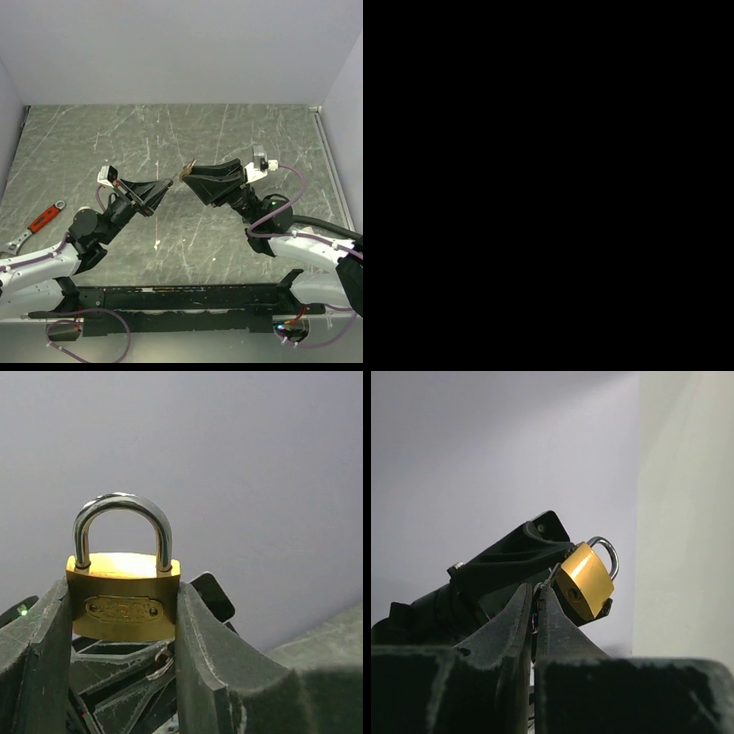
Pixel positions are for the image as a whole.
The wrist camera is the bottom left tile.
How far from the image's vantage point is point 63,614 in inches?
4.46

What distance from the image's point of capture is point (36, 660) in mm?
81

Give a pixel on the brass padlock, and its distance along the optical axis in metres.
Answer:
(123,593), 0.133 metres

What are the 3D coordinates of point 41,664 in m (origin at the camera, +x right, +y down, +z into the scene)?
(-0.029, 0.023, 0.085)

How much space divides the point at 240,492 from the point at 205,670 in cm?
73.0

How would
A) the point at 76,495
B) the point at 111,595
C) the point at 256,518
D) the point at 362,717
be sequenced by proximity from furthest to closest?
1. the point at 256,518
2. the point at 76,495
3. the point at 111,595
4. the point at 362,717

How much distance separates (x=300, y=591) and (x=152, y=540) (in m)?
0.301

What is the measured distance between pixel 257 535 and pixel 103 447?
0.323 metres

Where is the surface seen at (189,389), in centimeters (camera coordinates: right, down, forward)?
(1.4, -29.0, 74.5)

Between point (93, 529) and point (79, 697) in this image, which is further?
point (93, 529)

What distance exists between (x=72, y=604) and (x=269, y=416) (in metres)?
0.729

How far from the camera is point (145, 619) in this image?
0.450 ft

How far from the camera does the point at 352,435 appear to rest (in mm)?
820

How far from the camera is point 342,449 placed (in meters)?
0.819

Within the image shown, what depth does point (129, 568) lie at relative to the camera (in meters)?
0.135

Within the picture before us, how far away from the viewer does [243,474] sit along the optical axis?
783 mm

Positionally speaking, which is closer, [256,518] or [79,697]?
[79,697]

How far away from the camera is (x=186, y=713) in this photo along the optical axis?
10.1 cm
